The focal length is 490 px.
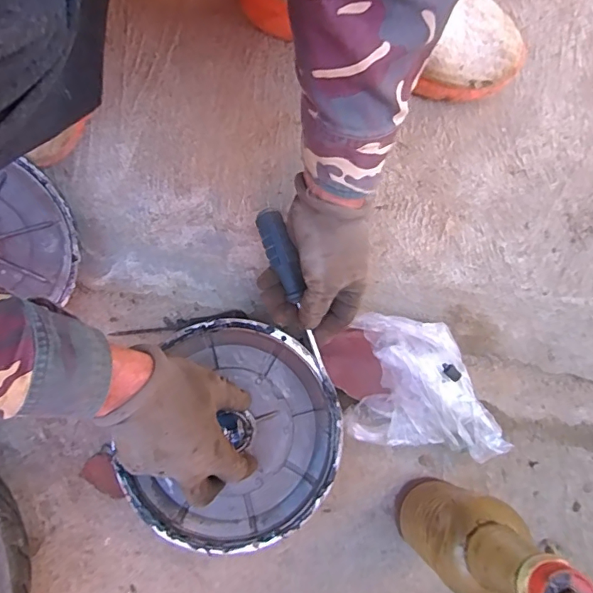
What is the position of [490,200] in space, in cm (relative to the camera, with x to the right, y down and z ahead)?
(20.4, -10.1, 51.6)

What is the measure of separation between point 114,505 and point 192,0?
0.53 metres

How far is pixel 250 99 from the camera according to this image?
0.51 metres

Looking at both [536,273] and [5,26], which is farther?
[536,273]

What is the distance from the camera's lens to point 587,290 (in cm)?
52.2

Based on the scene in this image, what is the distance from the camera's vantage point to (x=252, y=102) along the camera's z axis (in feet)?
1.67

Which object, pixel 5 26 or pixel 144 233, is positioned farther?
pixel 144 233

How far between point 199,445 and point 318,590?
0.24 m

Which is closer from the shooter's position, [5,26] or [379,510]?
[5,26]

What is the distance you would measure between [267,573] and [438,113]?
1.676 feet

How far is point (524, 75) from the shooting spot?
1.668 feet

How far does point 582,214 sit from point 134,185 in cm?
47.2

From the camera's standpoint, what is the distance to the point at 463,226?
1.707ft

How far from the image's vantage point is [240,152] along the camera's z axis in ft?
1.69

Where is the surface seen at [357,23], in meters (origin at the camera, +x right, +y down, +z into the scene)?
(0.037, -0.166, 0.299)

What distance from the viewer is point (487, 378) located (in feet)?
1.79

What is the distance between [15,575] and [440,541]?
374mm

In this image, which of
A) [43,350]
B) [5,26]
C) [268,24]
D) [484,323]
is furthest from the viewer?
[484,323]

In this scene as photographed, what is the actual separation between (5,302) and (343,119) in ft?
0.86

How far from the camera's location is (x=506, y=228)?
51.9cm

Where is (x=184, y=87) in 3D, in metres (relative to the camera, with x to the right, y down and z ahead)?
(-0.115, -0.216, 0.509)

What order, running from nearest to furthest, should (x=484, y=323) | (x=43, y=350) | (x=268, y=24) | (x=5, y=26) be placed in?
(x=5, y=26)
(x=43, y=350)
(x=268, y=24)
(x=484, y=323)

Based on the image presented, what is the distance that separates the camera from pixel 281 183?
51.8 cm
